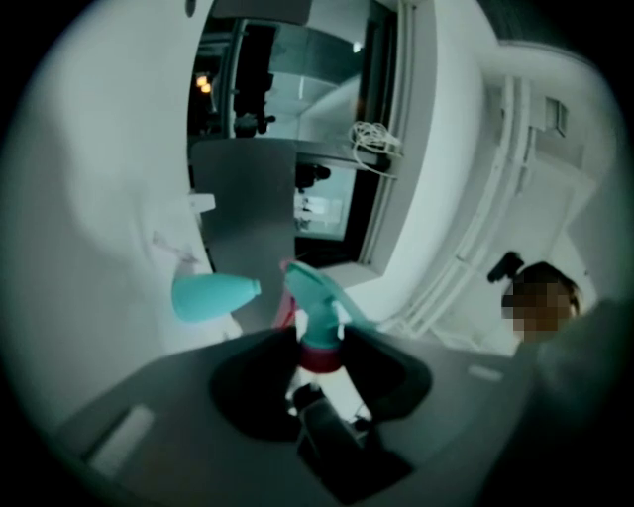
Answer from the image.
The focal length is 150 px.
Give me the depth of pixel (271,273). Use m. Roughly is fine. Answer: It's 0.45 meters away.
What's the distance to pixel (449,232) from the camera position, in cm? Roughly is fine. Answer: It's about 138 centimeters away.
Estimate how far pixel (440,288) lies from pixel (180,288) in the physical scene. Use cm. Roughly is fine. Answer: Somewhere around 218 centimeters.
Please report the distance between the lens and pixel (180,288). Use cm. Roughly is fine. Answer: 18 centimeters or so.
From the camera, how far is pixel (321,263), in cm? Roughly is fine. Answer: I'd say 113 centimeters.
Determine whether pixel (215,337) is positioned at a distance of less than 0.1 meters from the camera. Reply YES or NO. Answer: NO
